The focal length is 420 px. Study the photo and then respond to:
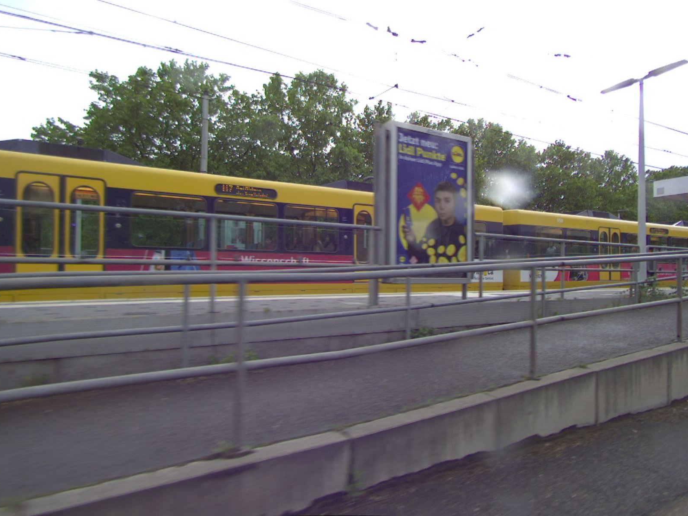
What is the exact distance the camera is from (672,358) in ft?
14.0

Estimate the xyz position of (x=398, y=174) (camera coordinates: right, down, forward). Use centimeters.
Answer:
(65, -96, 509)

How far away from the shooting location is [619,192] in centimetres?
5082

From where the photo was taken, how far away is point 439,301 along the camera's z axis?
5.11 m

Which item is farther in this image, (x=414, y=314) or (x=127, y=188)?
(x=127, y=188)

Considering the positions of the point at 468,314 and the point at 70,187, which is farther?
the point at 70,187

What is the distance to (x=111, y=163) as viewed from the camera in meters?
8.55

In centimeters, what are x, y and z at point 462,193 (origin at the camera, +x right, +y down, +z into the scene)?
(157, -81, 561)

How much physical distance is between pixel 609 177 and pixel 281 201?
2058 inches

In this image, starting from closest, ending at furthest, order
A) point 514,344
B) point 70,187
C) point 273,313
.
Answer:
point 273,313
point 514,344
point 70,187

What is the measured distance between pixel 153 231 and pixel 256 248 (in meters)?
2.24

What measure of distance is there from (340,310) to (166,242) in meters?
6.07

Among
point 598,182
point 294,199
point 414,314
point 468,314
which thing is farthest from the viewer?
point 598,182

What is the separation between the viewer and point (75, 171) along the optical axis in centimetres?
820

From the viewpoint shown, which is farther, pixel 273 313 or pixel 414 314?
pixel 414 314

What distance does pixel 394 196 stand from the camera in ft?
16.5

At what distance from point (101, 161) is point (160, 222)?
61.6 inches

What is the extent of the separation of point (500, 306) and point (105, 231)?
7.52 meters

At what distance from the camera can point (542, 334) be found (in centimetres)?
494

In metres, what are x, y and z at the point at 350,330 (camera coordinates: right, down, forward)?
(0.07, 0.75, 4.54)

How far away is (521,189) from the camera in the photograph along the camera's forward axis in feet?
148

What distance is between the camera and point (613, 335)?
4856mm

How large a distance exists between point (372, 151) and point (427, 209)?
0.98m
